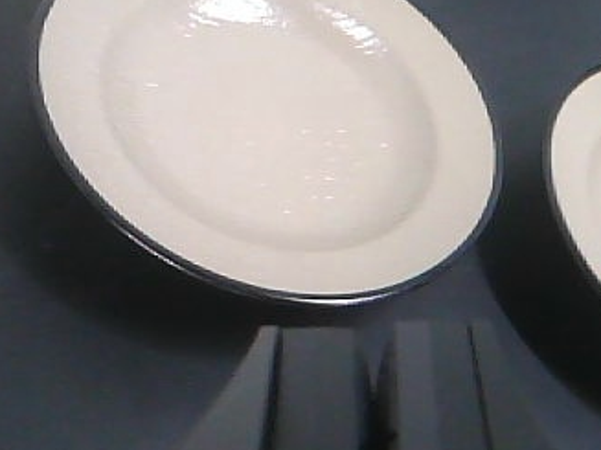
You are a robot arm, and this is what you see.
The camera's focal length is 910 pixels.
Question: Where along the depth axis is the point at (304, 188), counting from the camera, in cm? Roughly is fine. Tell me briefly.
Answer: Estimated at 43 cm.

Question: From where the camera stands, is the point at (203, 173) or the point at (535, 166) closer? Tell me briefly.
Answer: It's the point at (203, 173).

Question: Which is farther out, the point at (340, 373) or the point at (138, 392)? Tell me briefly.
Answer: It would be the point at (138, 392).

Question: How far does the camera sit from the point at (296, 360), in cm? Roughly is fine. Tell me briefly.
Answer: Maybe 11 cm.

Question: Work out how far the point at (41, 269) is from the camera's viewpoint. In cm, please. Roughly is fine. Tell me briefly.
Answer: Roughly 40 cm.

